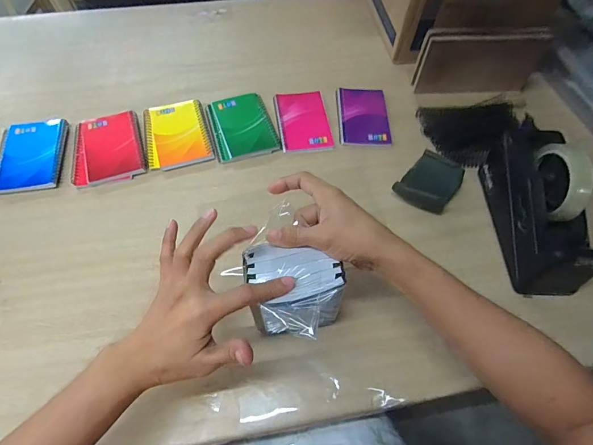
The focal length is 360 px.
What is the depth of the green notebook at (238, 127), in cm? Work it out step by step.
Edges: (212, 134), (271, 120)
Real size ~ 10.2 cm
Size in pixels = sqrt((271 - 212)**2 + (134 - 120)**2) = 61 px
Depth = focal length * real size / size in pixels = 360 * 10.2 / 61 = 60.2 cm
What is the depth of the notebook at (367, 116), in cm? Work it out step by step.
Edges: (364, 89), (364, 145)
Real size ~ 9.6 cm
Size in pixels = 145 - 89 = 56 px
Depth = focal length * real size / size in pixels = 360 * 9.6 / 56 = 61.7 cm
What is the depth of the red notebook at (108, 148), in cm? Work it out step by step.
Edges: (72, 161), (143, 148)
Real size ~ 11.3 cm
Size in pixels = sqrt((143 - 72)**2 + (161 - 148)**2) = 72 px
Depth = focal length * real size / size in pixels = 360 * 11.3 / 72 = 56.5 cm
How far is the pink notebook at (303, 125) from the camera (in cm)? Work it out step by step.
Edges: (298, 93), (308, 150)
Real size ~ 9.9 cm
Size in pixels = sqrt((308 - 298)**2 + (150 - 93)**2) = 58 px
Depth = focal length * real size / size in pixels = 360 * 9.9 / 58 = 61.4 cm
